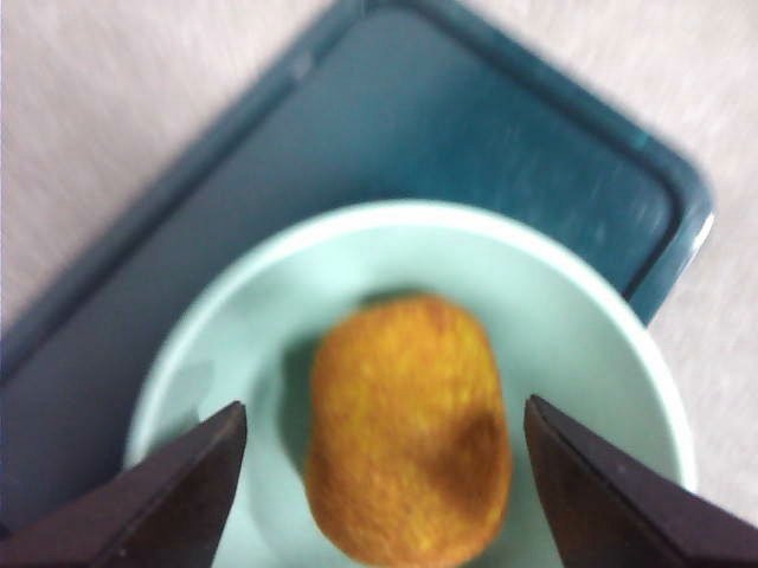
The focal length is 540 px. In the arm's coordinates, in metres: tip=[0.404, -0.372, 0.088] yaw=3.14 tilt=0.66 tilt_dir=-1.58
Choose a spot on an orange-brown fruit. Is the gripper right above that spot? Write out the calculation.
Orange-brown fruit: at (409, 431)
Spot straight below the gripper: (392, 416)
Offset right in the image ≈ 0.004 m
Offset up in the image ≈ -0.003 m
Image right, in the arm's axes = (cos(yaw), sin(yaw)) = (cos(3.14), sin(3.14)) = (-1.000, 0.002)
Image up, in the arm's axes = (-sin(yaw), cos(yaw)) = (-0.002, -1.000)
Move = offset right * image right + offset up * image up = 0.004 * (-1.000, 0.002) + (-0.003) * (-0.002, -1.000) = (-0.004, 0.003) m
New position = tip + move = (0.404, -0.372) + (-0.004, 0.003) = (0.400, -0.369) m
Distance to move = sqrt((-0.004)^2 + 0.003^2) = 0.005 m
Lined up (within 0.02 m)? 0.005 < 0.02, so yes
